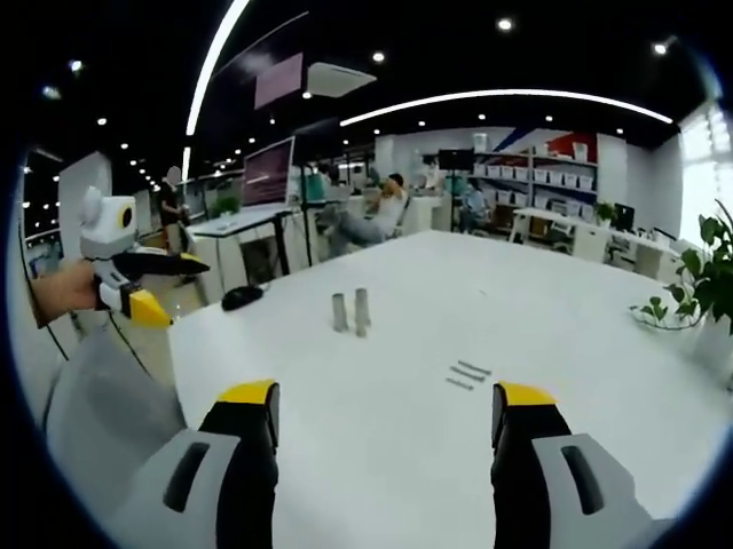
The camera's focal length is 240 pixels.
**I want to know how far the point at (x=481, y=359) is from the camera.**
Approx. 32 centimeters.

**Along the viewing direction, how far away is the point at (x=213, y=278)?**
Approx. 173 centimeters.

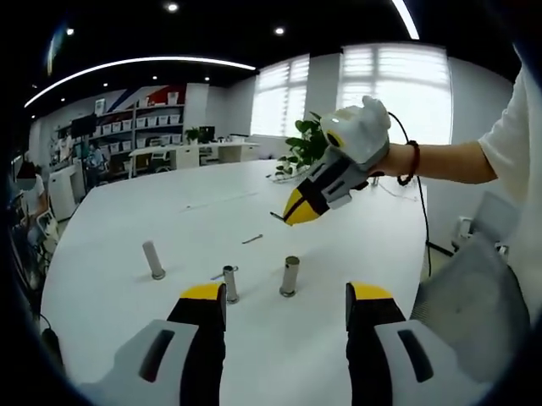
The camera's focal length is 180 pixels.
**I want to know how far the point at (x=222, y=152) is from the camera.**
Approx. 386 centimeters.

**Along the viewing direction, how far away is the point at (x=273, y=114)?**
Approx. 358 centimeters.

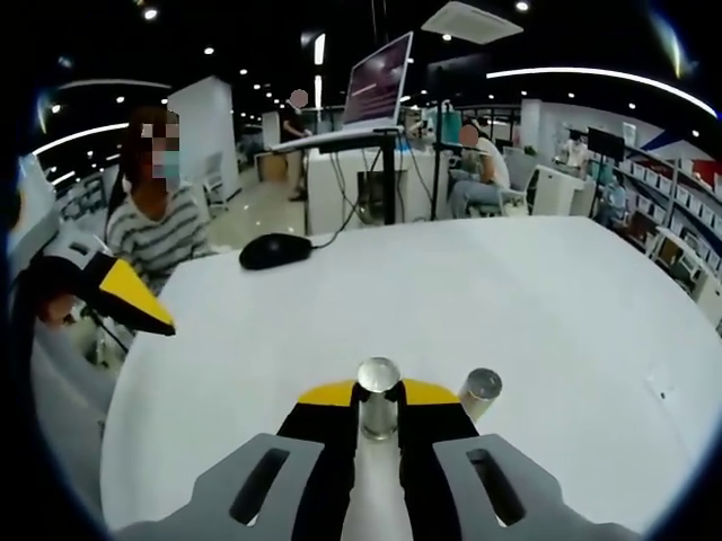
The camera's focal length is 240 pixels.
**I want to know how far the point at (x=318, y=276) is from the camera.**
Approx. 29 centimeters.

**Along the viewing direction, how far away is the point at (x=197, y=194)?**
Approx. 247 centimeters.

